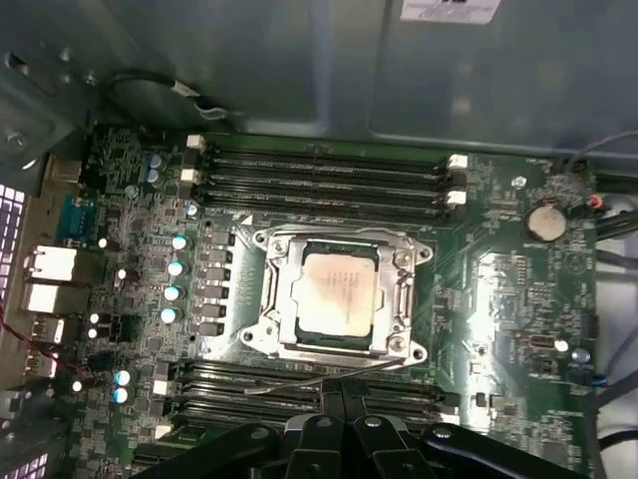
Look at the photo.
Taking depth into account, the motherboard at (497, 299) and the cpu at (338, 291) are 91 mm apart.
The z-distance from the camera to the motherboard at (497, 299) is 224 mm.
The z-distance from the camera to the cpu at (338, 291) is 220 mm.
